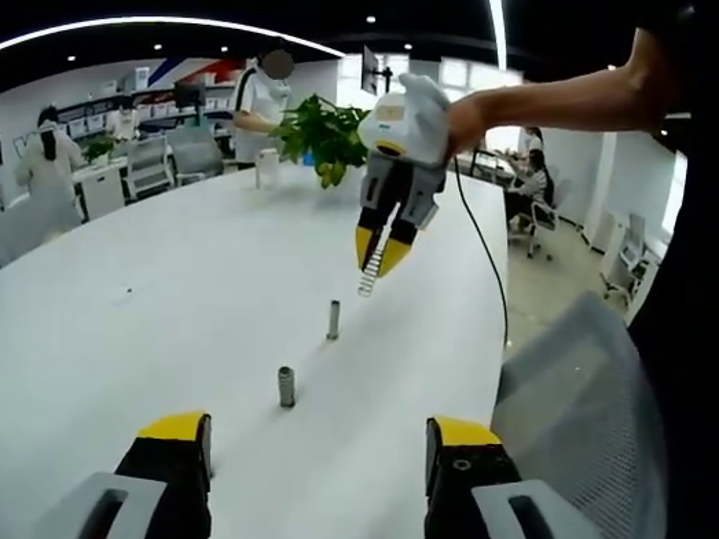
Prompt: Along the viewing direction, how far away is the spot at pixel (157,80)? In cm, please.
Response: 380.2

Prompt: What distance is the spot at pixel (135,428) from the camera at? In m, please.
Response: 0.204

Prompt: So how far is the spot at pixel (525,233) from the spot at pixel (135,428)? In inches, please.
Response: 142.8

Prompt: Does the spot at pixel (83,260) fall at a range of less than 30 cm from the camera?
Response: No

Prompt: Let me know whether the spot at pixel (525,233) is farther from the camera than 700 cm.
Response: No

